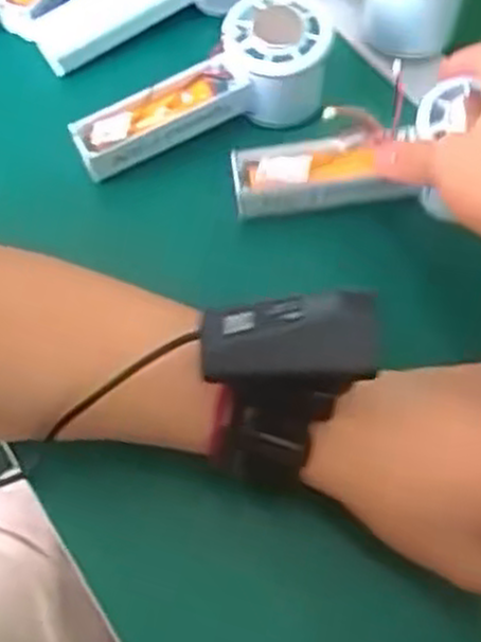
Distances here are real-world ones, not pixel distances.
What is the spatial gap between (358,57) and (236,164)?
13.8 cm

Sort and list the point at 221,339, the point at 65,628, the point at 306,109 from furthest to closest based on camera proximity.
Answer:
the point at 65,628 > the point at 306,109 > the point at 221,339

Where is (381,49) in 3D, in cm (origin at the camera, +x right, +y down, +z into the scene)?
(8.8, -16.8, 50.5)

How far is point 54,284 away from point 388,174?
0.173 meters

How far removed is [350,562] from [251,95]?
242 mm

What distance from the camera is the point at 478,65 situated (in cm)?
41.0

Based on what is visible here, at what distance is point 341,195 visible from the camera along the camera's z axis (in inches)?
17.44

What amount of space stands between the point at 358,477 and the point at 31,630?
265mm

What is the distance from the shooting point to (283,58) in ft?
1.394

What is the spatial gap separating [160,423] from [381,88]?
0.259 meters

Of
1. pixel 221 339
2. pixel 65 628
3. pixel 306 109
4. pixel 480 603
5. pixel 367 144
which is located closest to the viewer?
pixel 221 339

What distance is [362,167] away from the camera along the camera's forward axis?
16.54 inches

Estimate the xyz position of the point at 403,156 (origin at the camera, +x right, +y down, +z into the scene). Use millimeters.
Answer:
(80, -81, 407)

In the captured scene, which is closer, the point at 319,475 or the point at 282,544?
the point at 319,475

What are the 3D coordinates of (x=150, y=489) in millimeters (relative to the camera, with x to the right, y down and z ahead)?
(-42, 77, 393)

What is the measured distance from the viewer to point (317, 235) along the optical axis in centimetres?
49.6

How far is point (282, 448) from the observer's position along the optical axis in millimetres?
350

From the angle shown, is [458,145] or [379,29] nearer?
[458,145]

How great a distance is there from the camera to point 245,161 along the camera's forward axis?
0.437m

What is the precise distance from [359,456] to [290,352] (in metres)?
0.054

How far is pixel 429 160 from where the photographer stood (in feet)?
1.272

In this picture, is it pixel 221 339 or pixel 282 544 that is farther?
pixel 282 544

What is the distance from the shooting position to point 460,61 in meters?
0.417
